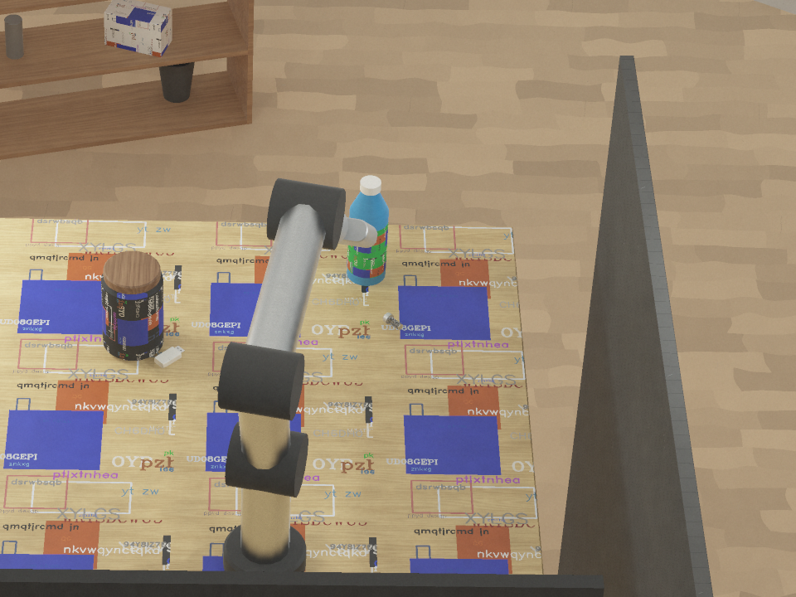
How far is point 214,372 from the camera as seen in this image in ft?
13.509

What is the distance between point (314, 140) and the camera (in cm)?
604.1

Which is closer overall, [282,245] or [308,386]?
[282,245]

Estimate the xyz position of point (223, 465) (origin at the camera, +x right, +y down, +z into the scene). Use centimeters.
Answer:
(-23.7, 22.7, 398.1)

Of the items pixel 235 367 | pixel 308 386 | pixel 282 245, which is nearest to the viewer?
pixel 235 367

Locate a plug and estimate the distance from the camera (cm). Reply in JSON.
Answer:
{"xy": [168, 356], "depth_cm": 412.3}

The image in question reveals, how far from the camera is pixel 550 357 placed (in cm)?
557.8

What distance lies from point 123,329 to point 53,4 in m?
1.785

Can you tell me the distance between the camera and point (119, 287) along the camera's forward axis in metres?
4.037

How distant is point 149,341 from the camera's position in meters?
4.107

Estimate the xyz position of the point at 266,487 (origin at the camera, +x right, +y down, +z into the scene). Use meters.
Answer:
(-0.166, 0.239, 3.694)

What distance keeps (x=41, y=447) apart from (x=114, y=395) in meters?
0.141

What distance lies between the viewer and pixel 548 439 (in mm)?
5410

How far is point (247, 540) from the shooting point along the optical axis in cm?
378.3

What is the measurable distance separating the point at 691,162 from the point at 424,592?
113.32 inches

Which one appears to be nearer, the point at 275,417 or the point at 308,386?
the point at 275,417

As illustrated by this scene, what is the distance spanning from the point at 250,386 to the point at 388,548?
44.6 centimetres

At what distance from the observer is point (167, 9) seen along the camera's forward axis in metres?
5.899

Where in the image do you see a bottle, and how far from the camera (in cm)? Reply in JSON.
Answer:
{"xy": [376, 215], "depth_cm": 419.0}
